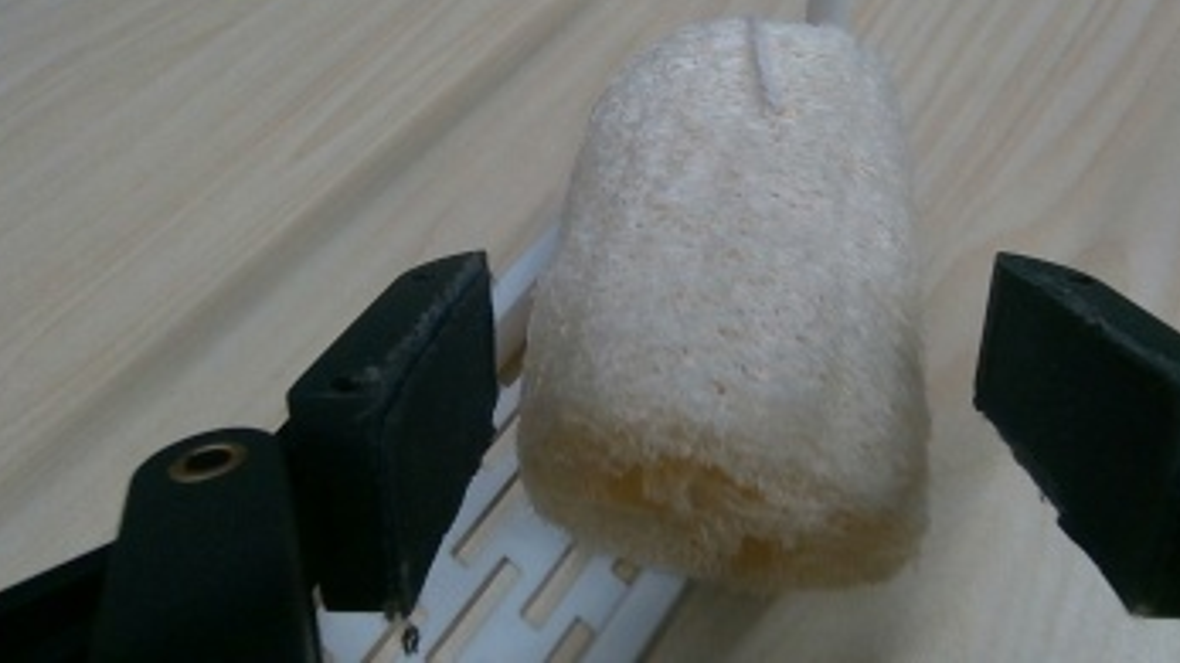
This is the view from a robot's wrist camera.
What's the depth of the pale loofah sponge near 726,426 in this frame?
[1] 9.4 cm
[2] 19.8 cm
[1] 9.4 cm
